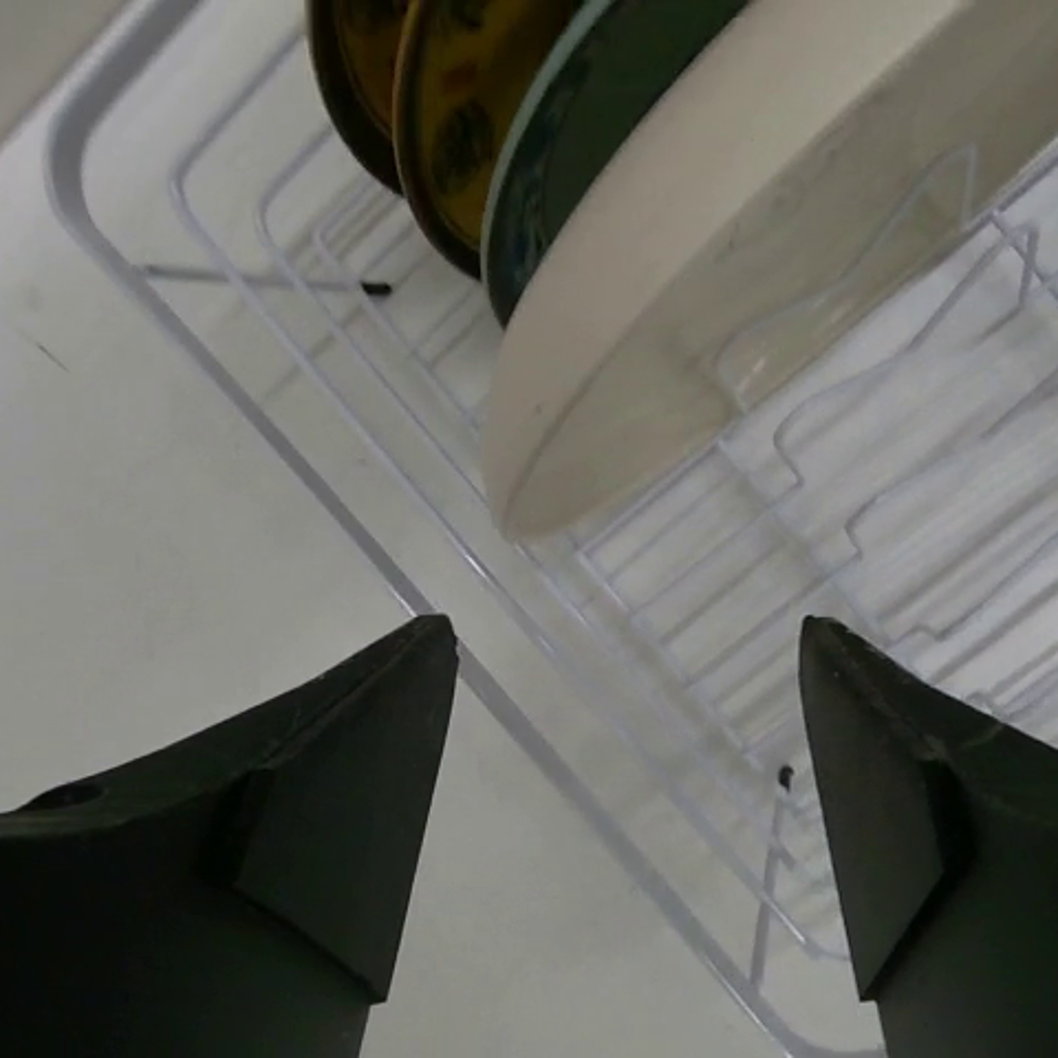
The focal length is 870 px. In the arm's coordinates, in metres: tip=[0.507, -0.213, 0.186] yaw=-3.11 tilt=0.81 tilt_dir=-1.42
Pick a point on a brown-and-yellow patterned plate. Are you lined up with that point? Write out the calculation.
Brown-and-yellow patterned plate: pixel (439, 111)
Where the gripper would land if lowered straight down: (687, 531)
Offset right in the image ≈ -0.046 m
Offset up in the image ≈ 0.104 m
Image right, in the arm's axes = (cos(yaw), sin(yaw)) = (cos(-3.11), sin(-3.11)) = (-1.000, -0.032)
Image up, in the arm's axes = (-sin(yaw), cos(yaw)) = (0.032, -1.000)
Move = offset right * image right + offset up * image up = -0.046 * (-1.000, -0.032) + 0.104 * (0.032, -1.000) = (0.049, -0.103) m
Goal = tip + move = (0.507, -0.213) + (0.049, -0.103) = (0.556, -0.316) m
Distance to move = sqrt(0.049^2 + (-0.103)^2) = 0.114 m
Lined up (within 0.02 m)? 0.114 >= 0.02, so no
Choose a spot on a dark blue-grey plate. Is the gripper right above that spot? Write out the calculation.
Dark blue-grey plate: pixel (583, 111)
Where the gripper would land if lowered straight down: (687, 531)
Offset right in the image ≈ -0.010 m
Offset up in the image ≈ 0.095 m
Image right, in the arm's axes = (cos(yaw), sin(yaw)) = (cos(-3.11), sin(-3.11)) = (-1.000, -0.032)
Image up, in the arm's axes = (-sin(yaw), cos(yaw)) = (0.032, -1.000)
Move = offset right * image right + offset up * image up = -0.010 * (-1.000, -0.032) + 0.095 * (0.032, -1.000) = (0.013, -0.095) m
Goal = tip + move = (0.507, -0.213) + (0.013, -0.095) = (0.520, -0.308) m
Distance to move = sqrt(0.013^2 + (-0.095)^2) = 0.096 m
Lined up (within 0.02 m)? 0.096 >= 0.02, so no
